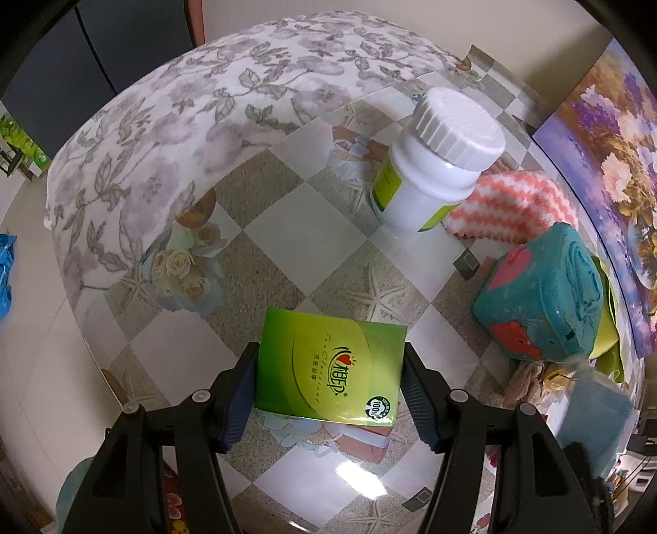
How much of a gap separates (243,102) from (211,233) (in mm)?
158

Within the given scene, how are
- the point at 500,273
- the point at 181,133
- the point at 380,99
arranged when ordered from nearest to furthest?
the point at 500,273 < the point at 181,133 < the point at 380,99

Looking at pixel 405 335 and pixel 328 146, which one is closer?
pixel 405 335

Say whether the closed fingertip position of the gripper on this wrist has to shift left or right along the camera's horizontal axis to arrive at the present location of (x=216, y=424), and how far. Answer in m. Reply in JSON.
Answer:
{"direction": "left", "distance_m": 0.034}

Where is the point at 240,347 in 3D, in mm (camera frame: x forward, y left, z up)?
(156, 58, -43)

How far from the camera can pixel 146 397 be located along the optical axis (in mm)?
136

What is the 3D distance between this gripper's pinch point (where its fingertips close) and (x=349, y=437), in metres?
0.076

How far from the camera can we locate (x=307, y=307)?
16.6 cm

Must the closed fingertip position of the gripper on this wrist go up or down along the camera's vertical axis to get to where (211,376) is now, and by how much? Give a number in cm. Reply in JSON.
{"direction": "down", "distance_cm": 2.8}

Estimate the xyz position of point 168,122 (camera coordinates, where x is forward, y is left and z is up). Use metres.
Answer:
(0.192, 0.172, 0.174)

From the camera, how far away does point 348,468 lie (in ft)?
0.471

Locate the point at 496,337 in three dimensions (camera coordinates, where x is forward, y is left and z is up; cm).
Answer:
(16.5, -13.6, -4.4)

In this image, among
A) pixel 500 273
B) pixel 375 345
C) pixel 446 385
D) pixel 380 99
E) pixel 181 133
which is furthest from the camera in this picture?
pixel 380 99

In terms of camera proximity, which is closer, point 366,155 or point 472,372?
point 472,372

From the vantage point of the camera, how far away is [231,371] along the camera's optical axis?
0.087 metres

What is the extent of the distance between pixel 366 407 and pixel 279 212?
0.143 metres

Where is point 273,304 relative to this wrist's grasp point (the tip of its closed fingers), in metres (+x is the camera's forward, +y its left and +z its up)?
(0.034, 0.036, 0.020)

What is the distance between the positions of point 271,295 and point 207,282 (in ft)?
0.154

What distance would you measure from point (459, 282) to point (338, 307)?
0.102 metres

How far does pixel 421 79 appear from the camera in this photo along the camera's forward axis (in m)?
0.247

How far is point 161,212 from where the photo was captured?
170 millimetres

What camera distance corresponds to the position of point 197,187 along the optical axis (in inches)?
7.00

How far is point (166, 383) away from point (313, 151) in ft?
0.713

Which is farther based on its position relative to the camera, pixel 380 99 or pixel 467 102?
pixel 380 99

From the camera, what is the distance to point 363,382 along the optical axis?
9.9cm

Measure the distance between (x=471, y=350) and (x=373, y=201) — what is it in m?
0.139

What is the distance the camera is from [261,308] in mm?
163
